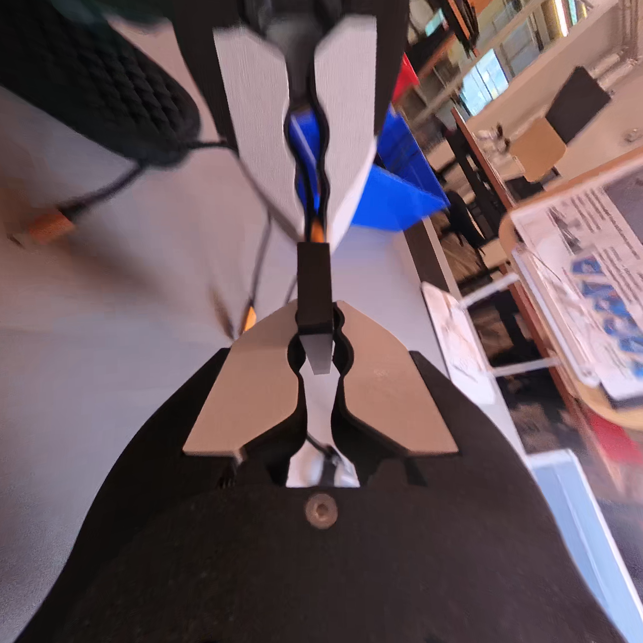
Q: please estimate depth for the orange-collared plug at pixel (52, 226)
Give it in mm.
A: about 166 mm
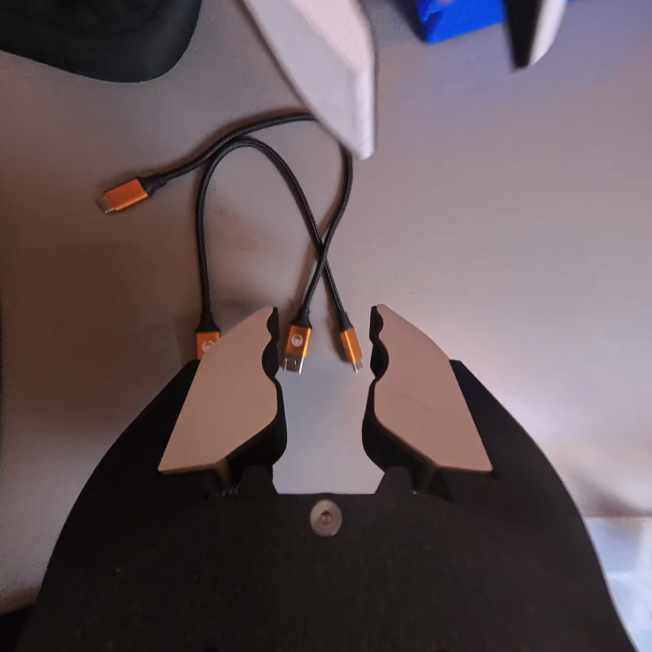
Q: please estimate depth for the worktop at pixel (494, 247)
Give it in mm.
A: about 191 mm
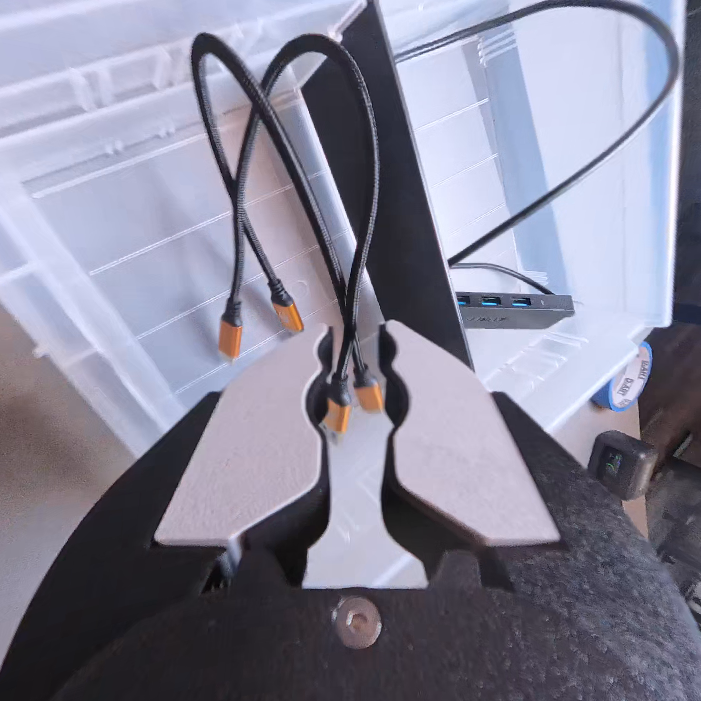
Q: please estimate depth for the black hub at pixel (516, 309)
Give it in mm.
A: about 231 mm
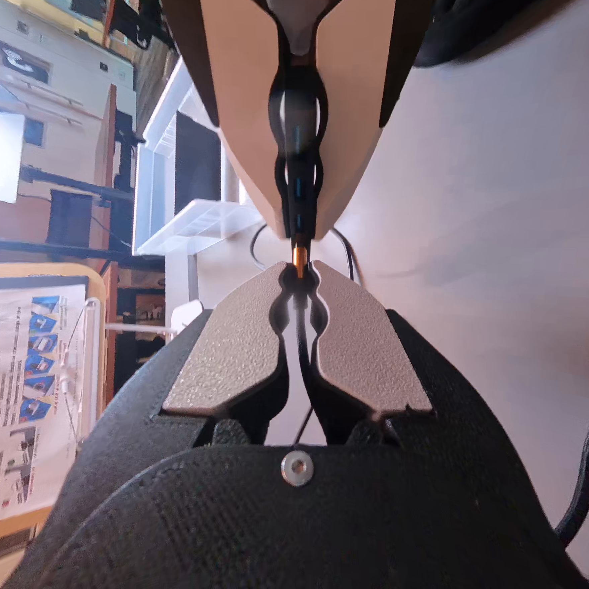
Q: please estimate depth for the white tray at pixel (201, 220)
Give it in mm.
A: about 335 mm
